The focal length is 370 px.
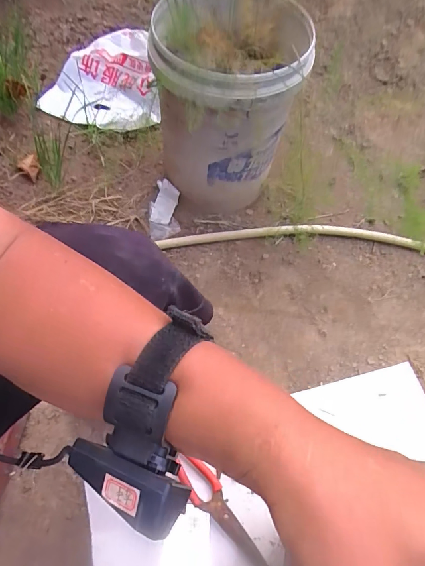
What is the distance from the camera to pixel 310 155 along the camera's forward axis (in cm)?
104.1

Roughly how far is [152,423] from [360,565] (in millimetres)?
106

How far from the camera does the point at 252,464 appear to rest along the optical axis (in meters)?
0.170

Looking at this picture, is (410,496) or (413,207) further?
(413,207)

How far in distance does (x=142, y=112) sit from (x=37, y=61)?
42.9 centimetres

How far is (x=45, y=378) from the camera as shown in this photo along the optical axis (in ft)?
0.697

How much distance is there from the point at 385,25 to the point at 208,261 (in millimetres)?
988

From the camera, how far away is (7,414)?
355 mm

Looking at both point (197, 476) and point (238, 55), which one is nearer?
point (197, 476)

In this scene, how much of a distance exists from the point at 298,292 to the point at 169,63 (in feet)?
1.735

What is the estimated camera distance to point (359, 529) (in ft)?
0.480

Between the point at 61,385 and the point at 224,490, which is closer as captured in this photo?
the point at 61,385

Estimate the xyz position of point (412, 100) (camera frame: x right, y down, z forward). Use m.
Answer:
(0.580, -0.528, 1.155)

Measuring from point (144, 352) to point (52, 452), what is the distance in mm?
614

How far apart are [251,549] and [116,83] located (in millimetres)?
1270

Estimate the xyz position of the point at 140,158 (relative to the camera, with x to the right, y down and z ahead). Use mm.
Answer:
(-206, -349, 1082)

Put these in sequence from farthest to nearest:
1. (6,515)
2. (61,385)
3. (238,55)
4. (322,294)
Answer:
(322,294)
(238,55)
(6,515)
(61,385)

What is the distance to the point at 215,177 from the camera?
2.889 feet

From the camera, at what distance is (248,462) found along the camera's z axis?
171mm

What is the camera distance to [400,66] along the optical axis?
1230 millimetres

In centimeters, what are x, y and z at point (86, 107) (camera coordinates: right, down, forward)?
(-33.9, -46.7, 103.0)

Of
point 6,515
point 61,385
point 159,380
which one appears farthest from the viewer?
point 6,515

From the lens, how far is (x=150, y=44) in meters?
0.767
